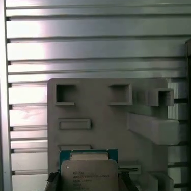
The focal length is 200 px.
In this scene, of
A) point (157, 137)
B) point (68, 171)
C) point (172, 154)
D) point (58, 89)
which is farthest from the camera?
point (172, 154)

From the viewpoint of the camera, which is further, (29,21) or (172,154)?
(172,154)

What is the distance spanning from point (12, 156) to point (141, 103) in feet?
0.820

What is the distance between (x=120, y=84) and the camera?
33.9 centimetres

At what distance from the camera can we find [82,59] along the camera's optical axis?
0.366 m

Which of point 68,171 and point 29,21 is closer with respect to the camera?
point 68,171

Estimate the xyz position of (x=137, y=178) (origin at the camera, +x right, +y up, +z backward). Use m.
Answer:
(0.076, -0.150, -0.368)

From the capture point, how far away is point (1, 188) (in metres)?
0.340

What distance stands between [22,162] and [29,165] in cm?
1.3

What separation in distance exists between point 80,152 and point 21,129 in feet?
0.732

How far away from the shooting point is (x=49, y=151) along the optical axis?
1.136ft

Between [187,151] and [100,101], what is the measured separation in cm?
18.9

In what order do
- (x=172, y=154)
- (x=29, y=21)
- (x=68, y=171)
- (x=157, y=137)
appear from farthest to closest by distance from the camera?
(x=172, y=154) > (x=29, y=21) > (x=157, y=137) > (x=68, y=171)

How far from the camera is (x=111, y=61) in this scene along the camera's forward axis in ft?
1.223

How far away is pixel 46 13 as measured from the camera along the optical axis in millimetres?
359

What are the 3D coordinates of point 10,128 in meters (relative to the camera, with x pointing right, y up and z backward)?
(-0.152, -0.059, -0.347)

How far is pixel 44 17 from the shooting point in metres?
0.358

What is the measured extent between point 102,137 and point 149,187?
116 mm

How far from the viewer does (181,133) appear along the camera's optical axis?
387 millimetres

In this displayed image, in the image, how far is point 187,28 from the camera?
15.37 inches

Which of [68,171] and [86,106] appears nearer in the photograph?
[68,171]

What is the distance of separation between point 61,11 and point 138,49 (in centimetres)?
15.6

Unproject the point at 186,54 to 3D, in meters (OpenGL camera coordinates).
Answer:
(0.163, 0.073, -0.382)
